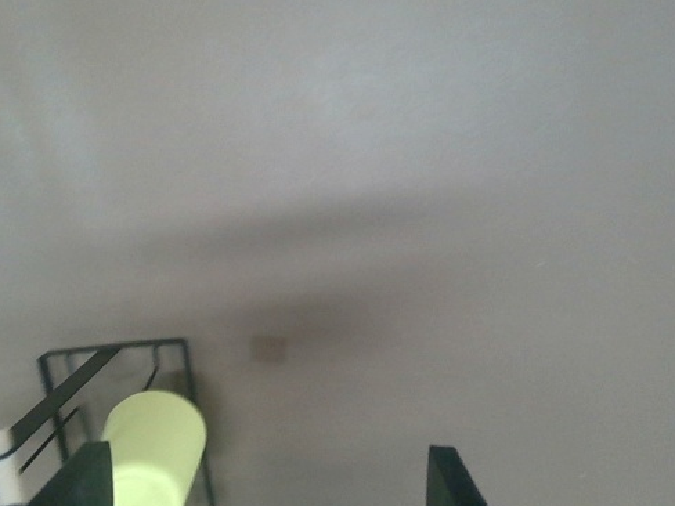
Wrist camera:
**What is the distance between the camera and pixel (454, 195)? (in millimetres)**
437 millimetres.

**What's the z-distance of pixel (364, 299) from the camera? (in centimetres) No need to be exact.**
45 centimetres.

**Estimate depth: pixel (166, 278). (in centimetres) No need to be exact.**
45 centimetres.

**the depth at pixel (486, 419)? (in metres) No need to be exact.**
0.47 metres.

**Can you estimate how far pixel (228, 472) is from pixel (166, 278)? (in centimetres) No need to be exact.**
19 centimetres.

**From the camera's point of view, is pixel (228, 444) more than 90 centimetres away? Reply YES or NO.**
NO.

